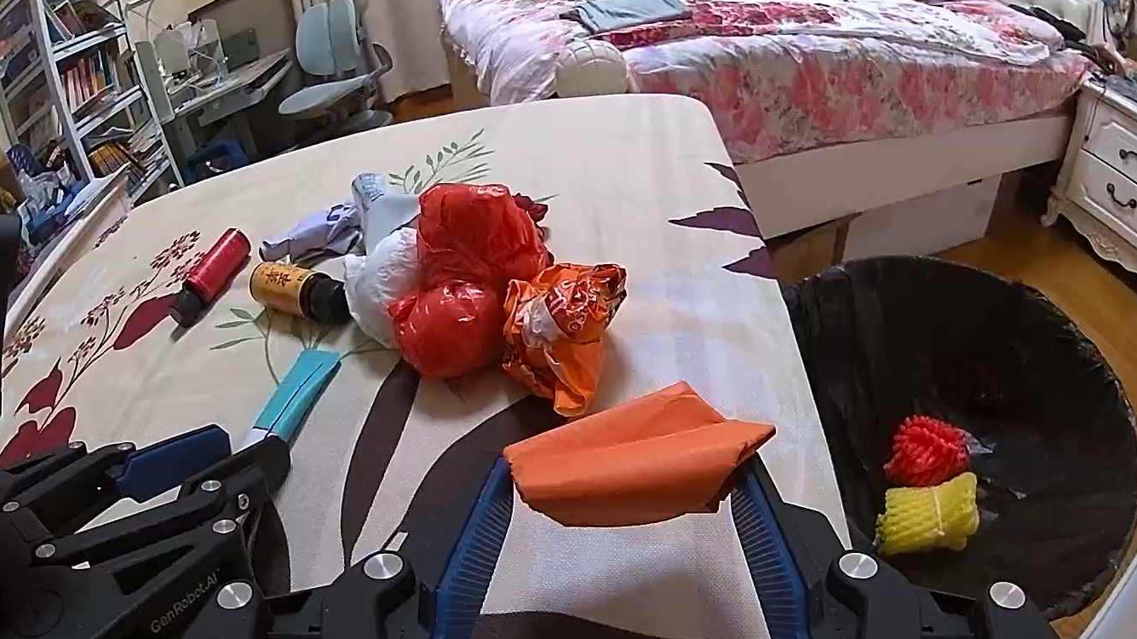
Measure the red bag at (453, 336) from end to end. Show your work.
True size ~ 3.3 cm
Edges: (440, 286), (463, 375)
Apparent size = sqrt((463 - 440)**2 + (375 - 286)**2) = 92 px
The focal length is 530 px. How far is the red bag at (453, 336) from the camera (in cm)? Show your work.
Depth = focal length * true size / apparent size = 530 * 3.3 / 92 = 19.0 cm
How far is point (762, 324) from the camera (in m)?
0.214
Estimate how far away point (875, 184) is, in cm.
96.2
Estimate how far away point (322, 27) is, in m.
1.861
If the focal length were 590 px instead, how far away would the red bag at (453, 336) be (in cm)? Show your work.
Depth = focal length * true size / apparent size = 590 * 3.3 / 92 = 21.2 cm
